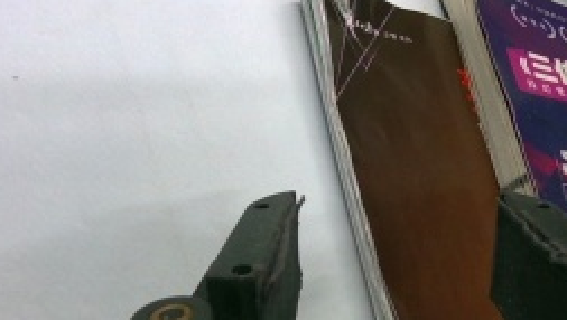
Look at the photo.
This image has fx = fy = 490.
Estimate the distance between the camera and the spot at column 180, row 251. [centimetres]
13.0
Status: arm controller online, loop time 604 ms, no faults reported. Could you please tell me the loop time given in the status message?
604 ms
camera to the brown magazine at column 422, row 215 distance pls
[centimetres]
15.5
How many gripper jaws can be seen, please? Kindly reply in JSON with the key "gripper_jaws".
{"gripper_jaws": 2}
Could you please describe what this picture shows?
A dark two-jawed gripper reaches over a pale surface towards a brown-covered book or magazine, with a purple and pink book partly visible beside it.
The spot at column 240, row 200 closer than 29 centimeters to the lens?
yes
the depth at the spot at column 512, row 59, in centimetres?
19.6
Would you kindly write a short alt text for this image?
Gripper jaws poised around a brown-covered book on a white surface.
